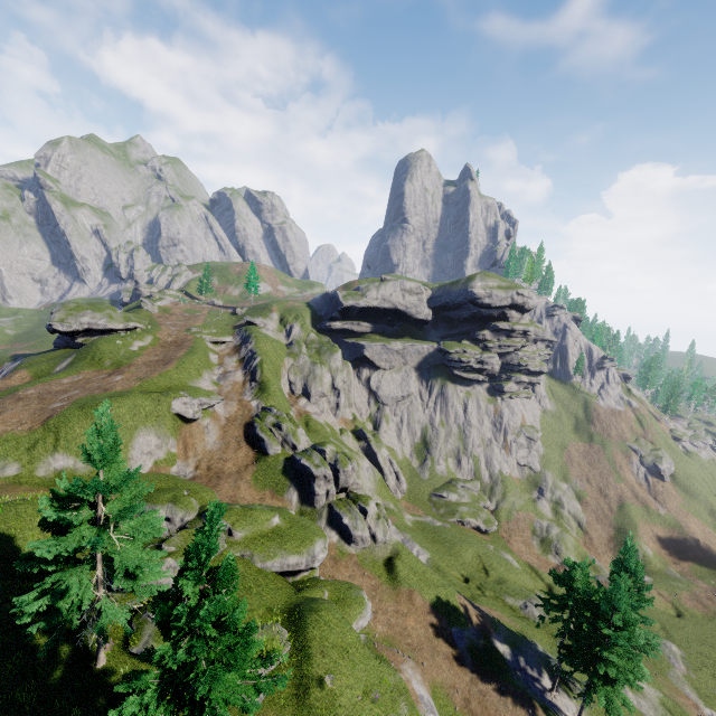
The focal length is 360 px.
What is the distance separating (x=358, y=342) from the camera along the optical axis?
243 ft

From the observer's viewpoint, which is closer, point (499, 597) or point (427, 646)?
point (427, 646)

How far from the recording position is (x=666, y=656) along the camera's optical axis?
42625 millimetres

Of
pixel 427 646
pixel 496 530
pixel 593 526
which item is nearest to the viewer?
pixel 427 646

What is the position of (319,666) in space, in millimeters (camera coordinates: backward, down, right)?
(-18125, 15604, -1954)

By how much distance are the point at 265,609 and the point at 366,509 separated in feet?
59.5

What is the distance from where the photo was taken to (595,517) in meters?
67.6

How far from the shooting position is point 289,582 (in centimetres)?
2661

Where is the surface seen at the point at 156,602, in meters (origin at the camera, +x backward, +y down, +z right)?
(-11.43, 7.80, -6.45)

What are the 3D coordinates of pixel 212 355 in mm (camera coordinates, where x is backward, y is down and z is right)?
(-59312, -463, -24188)

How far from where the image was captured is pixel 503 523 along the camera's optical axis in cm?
6284

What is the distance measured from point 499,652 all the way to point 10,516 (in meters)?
39.5

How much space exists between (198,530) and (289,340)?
207 ft

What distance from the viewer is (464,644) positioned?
103 ft

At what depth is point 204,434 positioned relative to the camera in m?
43.1

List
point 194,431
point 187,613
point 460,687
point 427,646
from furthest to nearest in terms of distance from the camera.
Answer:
point 194,431
point 427,646
point 460,687
point 187,613

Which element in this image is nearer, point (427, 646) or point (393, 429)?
point (427, 646)

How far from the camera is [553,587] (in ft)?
168

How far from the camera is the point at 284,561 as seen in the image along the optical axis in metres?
25.5

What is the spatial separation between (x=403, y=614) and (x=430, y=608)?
2.69 metres

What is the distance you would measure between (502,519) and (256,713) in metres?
57.2

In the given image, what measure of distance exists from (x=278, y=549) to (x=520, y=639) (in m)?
27.4

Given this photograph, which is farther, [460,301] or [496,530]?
[460,301]
